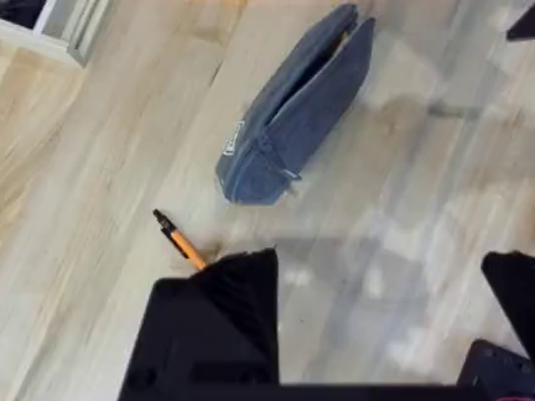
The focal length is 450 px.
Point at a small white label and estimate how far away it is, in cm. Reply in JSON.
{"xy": [228, 150], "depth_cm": 46.5}
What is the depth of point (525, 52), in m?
0.513
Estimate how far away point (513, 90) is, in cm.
50.8
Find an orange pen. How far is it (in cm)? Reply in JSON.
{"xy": [171, 230], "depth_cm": 49.1}
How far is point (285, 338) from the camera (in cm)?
48.3
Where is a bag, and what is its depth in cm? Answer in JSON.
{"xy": [305, 98], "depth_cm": 41.9}
